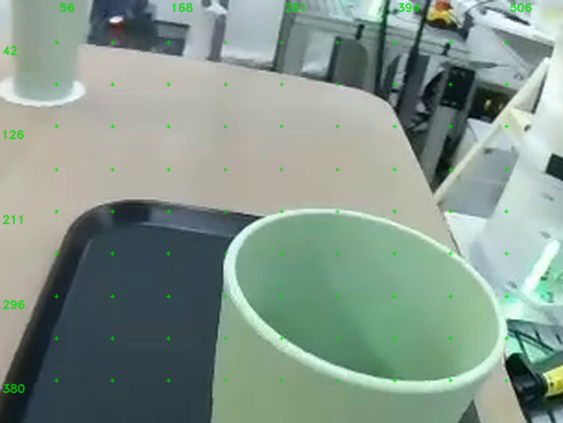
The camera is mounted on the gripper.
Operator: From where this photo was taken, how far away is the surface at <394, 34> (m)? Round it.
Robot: 2.0 m
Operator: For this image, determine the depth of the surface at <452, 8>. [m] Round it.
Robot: 2.3 m
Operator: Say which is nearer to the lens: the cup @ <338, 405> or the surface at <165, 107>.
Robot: the cup @ <338, 405>
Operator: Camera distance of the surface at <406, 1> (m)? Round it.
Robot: 2.1 m
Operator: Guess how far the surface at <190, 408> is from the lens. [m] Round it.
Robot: 0.3 m
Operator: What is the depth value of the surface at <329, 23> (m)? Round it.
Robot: 2.1 m
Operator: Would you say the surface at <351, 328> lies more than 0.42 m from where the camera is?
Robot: no
